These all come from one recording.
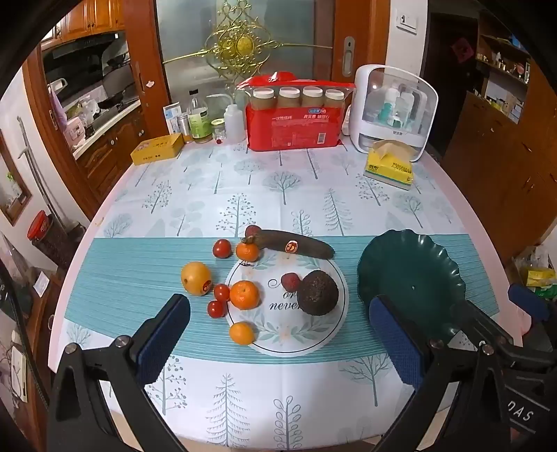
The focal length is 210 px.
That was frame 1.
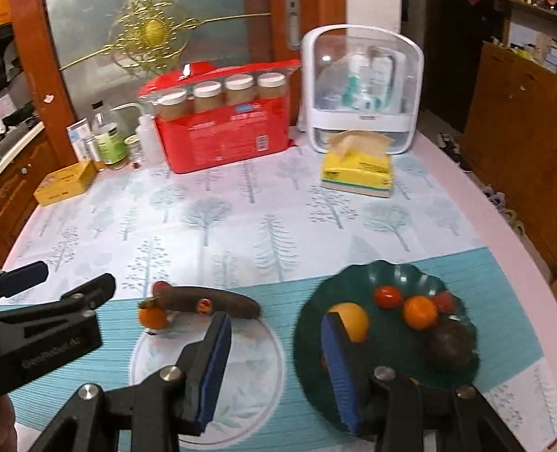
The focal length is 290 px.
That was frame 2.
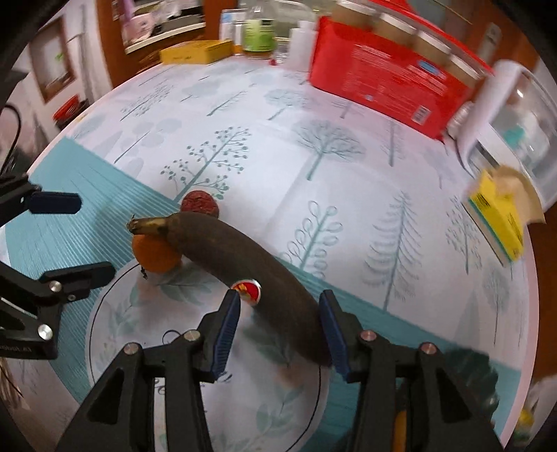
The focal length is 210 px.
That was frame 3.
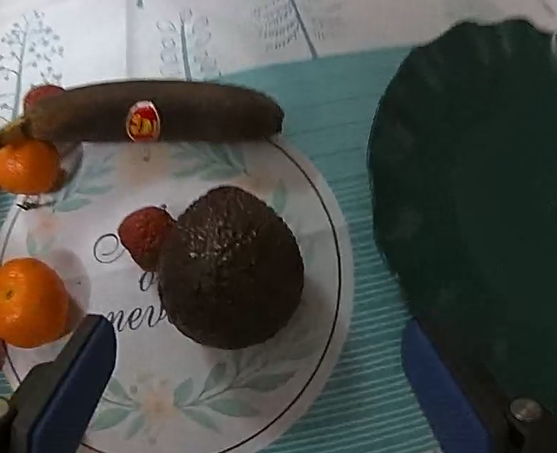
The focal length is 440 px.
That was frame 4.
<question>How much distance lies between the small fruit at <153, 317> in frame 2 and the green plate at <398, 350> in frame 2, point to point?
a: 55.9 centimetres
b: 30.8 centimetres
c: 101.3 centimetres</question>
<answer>b</answer>
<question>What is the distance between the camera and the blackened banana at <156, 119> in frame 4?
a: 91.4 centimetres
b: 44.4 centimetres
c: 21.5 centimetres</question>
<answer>c</answer>
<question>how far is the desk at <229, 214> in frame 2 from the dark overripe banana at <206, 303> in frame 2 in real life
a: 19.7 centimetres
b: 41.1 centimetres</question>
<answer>a</answer>
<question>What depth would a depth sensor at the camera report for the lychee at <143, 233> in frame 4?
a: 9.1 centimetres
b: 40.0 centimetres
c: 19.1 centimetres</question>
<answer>c</answer>
